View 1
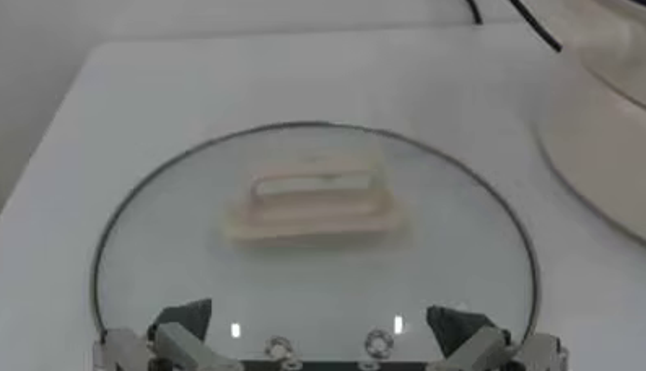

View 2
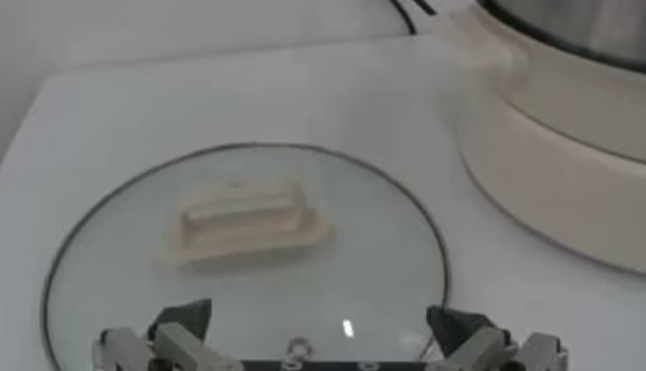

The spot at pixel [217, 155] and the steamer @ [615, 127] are 12.2 inches apart.
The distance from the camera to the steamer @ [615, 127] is 13.0 inches.
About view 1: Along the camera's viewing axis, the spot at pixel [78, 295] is 12.7 inches out.
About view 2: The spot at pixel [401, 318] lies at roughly 13.7 inches from the camera.
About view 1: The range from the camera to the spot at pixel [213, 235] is 14.0 inches.
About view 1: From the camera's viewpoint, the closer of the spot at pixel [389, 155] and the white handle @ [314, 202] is the white handle @ [314, 202].
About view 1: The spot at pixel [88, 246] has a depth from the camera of 13.9 inches.
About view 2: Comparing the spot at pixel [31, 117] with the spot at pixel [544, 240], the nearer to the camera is the spot at pixel [544, 240].
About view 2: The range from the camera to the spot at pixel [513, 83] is 14.4 inches.
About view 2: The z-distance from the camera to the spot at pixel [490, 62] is 13.9 inches.
